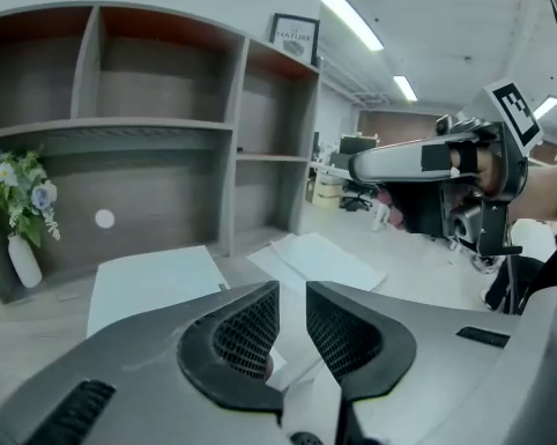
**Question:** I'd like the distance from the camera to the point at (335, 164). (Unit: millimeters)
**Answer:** 2671 mm.

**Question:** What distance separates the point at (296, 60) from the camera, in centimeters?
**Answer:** It's about 33.8 cm away.

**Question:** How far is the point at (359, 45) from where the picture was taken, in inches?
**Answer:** That's 68.9 in.

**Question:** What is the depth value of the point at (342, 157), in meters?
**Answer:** Approximately 2.528 m.

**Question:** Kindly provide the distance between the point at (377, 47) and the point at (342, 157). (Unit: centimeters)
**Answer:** It's about 164.7 cm.

